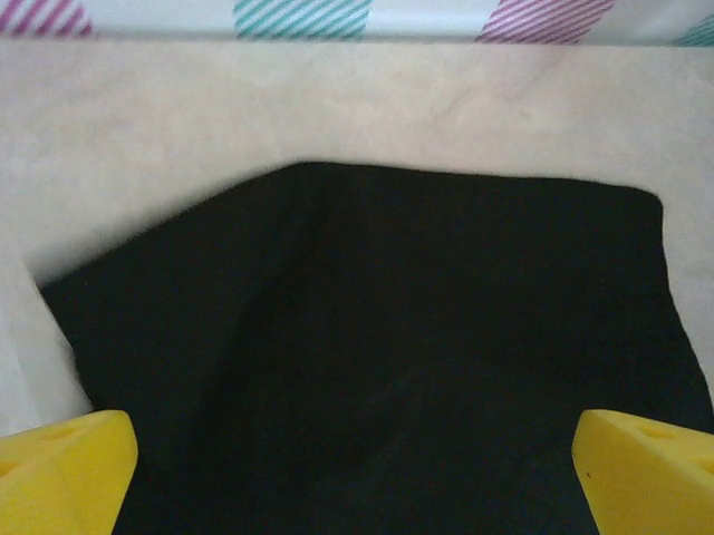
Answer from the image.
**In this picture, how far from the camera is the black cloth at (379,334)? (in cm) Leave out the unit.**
27.5

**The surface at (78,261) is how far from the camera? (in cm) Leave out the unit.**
25.4

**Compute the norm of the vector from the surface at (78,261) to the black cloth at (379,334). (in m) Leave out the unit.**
0.185

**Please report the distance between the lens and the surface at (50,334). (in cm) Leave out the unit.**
24.7

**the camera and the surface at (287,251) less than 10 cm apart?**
No.

